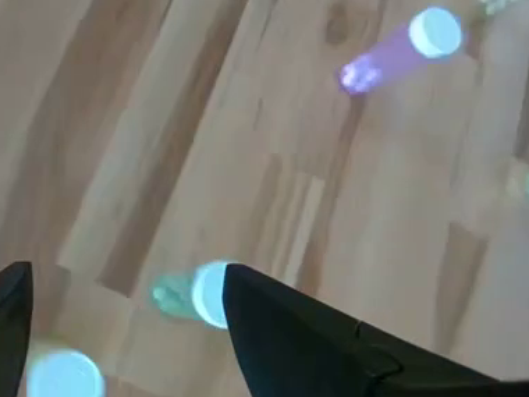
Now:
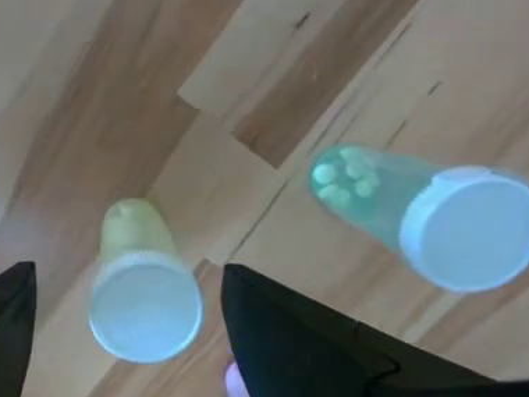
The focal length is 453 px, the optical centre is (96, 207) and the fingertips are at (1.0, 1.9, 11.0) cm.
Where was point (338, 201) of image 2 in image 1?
[173, 306]
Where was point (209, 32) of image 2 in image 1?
[69, 217]
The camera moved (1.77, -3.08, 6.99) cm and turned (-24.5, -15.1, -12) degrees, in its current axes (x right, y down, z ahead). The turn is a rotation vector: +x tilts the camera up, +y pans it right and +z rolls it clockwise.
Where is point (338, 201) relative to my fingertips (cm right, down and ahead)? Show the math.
Same point in image 1: (173, 306)
Lens distortion: small
With the camera's turn undone = (173, 306) rotated by (24.5, 15.1, 12) degrees = (301, 138)
Shift in y = 138 − 201 = -63 px
Pixels from centre = 138 − 207 = -69 px
Depth = (focal length × move down − pixels from centre × move ahead) / shift = (453 × (-3.08) − (-69) × 6.99) / (-63) = (-1395.24 − (-482.31)) / (-63) = -912.93 / (-63) = 14.5 cm
Right of the camera = (x − centre x) × depth / focal length = (338 − 96) × 14.5 / 453 = 7.7 cm
Down from the camera = (y − centre y) × depth / focal length = (201 − 207) × 14.5 / 453 = -0.2 cm
From the fingertips = (right, down, depth) − fingertips = (7.7, -0.2, 14.5) − (1.0, 1.9, 11.0) = (6.7, -2.1, 3.5) cm
Between the fingers? no
